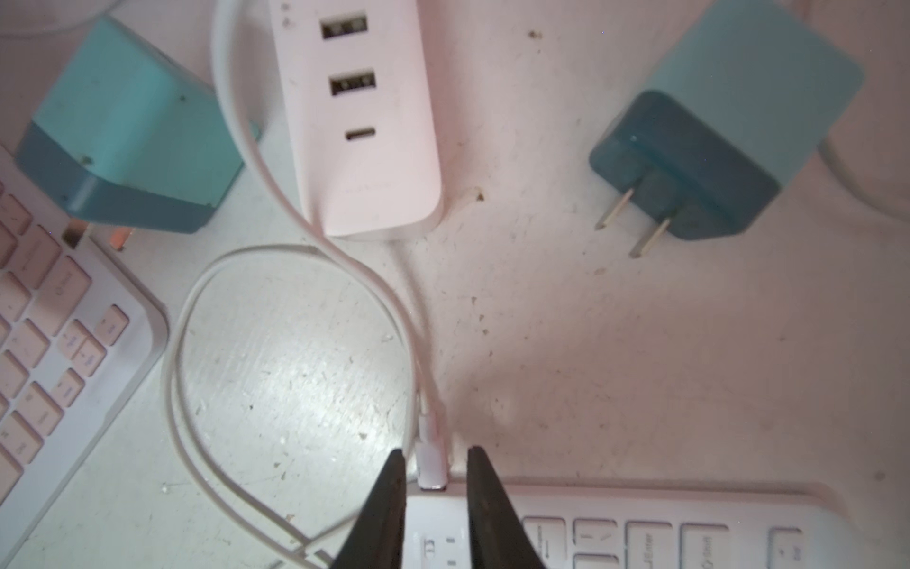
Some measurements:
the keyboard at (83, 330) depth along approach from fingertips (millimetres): 44
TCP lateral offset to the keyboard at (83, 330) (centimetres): 14.6 to the left
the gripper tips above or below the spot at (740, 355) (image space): below
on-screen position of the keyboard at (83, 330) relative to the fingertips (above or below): above
